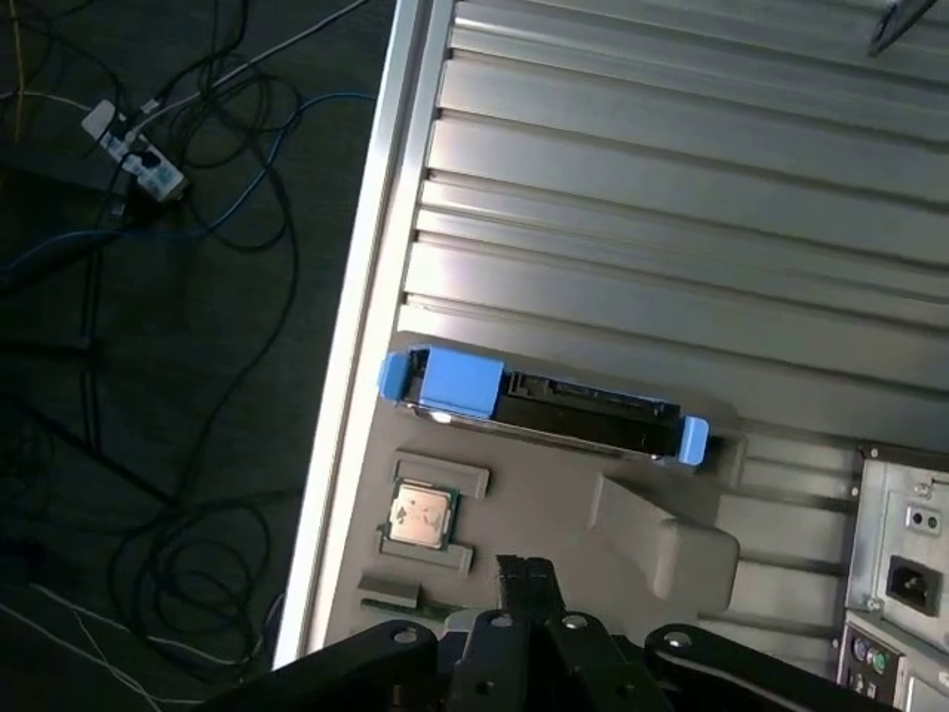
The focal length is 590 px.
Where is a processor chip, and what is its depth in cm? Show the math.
Pixel: (420, 515)
Endpoints: (390, 509), (450, 520)
Span in pixels = √((450 - 390)² + (520 - 509)²) = 61 px
Real span ≈ 3.5 cm
Depth = focal length · real span / span in pixels = 590 · 3.5 / 61 = 33.9 cm
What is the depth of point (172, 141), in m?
1.147
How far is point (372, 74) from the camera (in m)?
1.159
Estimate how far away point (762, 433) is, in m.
0.363
